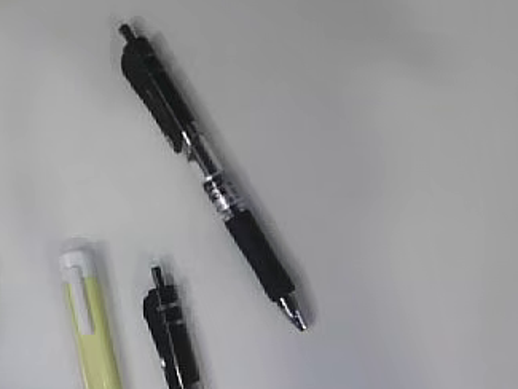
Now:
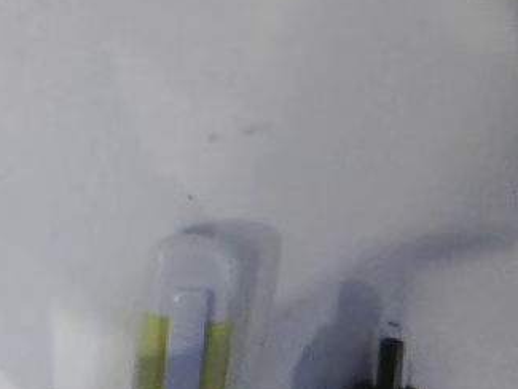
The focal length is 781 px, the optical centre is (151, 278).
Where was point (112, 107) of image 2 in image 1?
[36, 214]
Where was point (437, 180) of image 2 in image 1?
[155, 202]
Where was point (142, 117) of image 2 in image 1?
[48, 214]
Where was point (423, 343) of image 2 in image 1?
[173, 265]
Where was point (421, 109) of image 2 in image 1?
[140, 179]
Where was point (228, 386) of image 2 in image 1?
[109, 307]
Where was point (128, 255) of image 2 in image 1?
[57, 267]
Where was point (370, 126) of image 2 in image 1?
[125, 191]
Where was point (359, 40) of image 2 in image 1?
[111, 163]
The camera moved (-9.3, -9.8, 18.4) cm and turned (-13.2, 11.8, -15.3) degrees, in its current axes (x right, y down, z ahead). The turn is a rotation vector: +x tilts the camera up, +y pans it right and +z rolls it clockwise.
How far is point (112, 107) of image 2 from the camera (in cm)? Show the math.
Same point in image 1: (36, 214)
Lens distortion: small
Corrected for the turn = (36, 214) rotated by (13.2, -11.8, 15.3) degrees = (-96, -36)
Disparity in x = -96 − 112 = -208 px
Pixels from centre = -96 − 151 = -247 px
Depth = (focal length × move right − pixels from centre × move ahead) ÷ disparity = (781 × (-9.3) − (-247) × 18.4) ÷ (-208) = (-7263.3 − (-4544.8)) ÷ (-208) = -2718.5 ÷ (-208) = 13.1 cm
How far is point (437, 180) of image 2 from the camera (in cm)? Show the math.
Same point in image 1: (155, 202)
Lens distortion: small
Corrected for the turn = (155, 202) rotated by (13.2, -11.8, 15.3) degrees = (36, -7)
Disparity in x = 36 − 437 = -401 px
Pixels from centre = 36 − 151 = -115 px
Depth = (focal length × move right − pixels from centre × move ahead) ÷ disparity = (781 × (-9.3) − (-115) × 18.4) ÷ (-401) = (-7263.3 − (-2116)) ÷ (-401) = -5147.3 ÷ (-401) = 12.8 cm
